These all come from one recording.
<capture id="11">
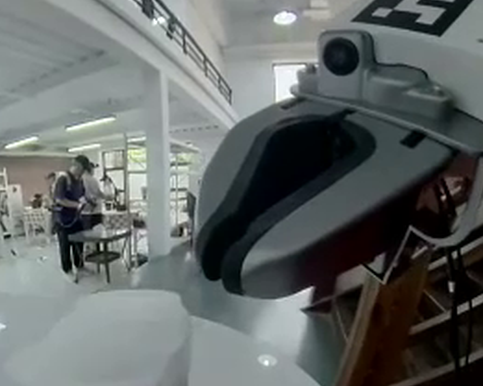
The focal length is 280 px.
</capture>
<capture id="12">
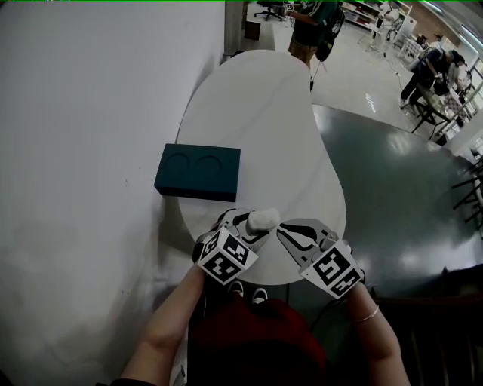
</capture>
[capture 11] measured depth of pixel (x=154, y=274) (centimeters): 301
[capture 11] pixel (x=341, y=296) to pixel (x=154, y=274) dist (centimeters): 193
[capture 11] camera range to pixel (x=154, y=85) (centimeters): 347
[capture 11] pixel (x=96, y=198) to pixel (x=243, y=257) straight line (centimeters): 357
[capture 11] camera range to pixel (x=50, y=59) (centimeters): 287
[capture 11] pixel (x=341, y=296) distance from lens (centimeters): 233
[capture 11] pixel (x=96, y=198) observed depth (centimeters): 321
